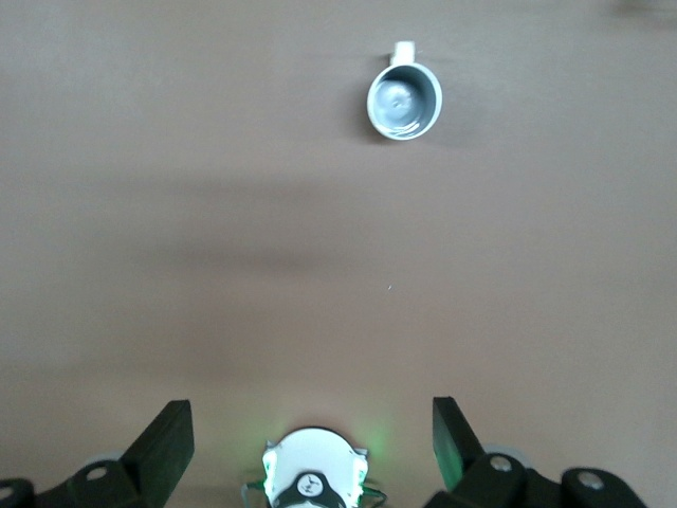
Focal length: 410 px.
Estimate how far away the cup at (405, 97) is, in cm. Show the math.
Actual span ≈ 10.1 cm
Edge pixels: (384, 134), (425, 66)
Apparent span = sqrt((425 - 384)^2 + (134 - 66)^2) = 79 px
Distance = focal length * actual span / apparent span = 410 * 10.1 / 79 = 52.4 cm
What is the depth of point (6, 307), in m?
0.67
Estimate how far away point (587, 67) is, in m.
0.53
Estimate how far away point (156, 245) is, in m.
0.63
